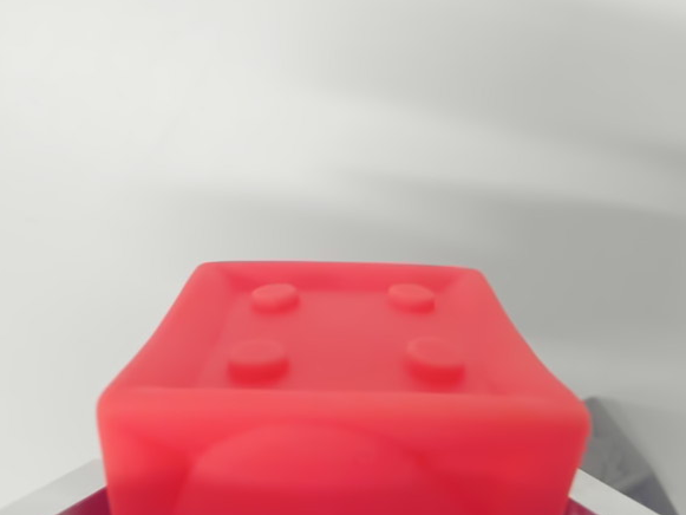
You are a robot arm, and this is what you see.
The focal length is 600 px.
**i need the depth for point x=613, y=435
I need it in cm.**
23.6 centimeters.

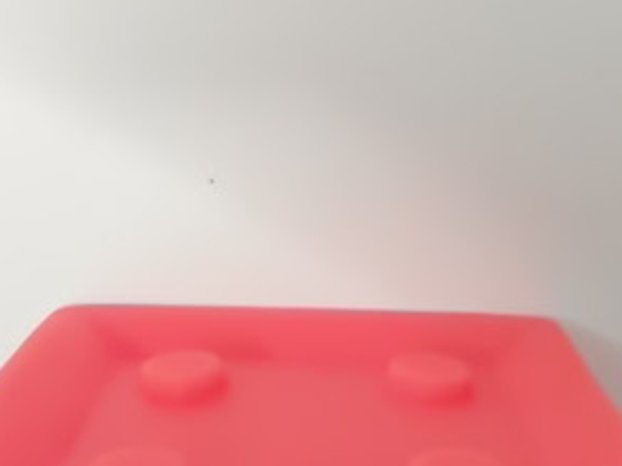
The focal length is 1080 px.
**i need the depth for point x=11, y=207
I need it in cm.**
11.3 centimeters.

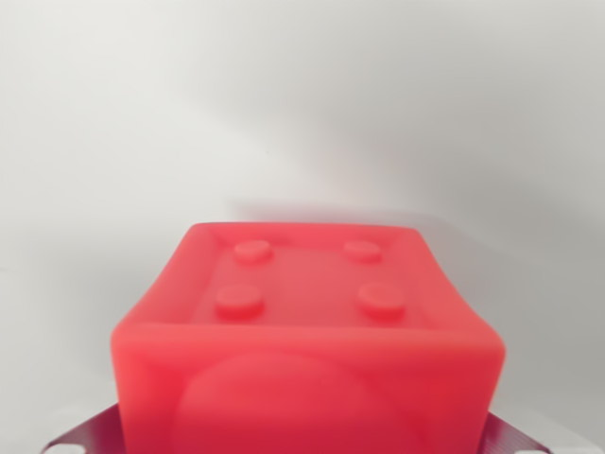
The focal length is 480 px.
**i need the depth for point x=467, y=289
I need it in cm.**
14.6 centimeters.

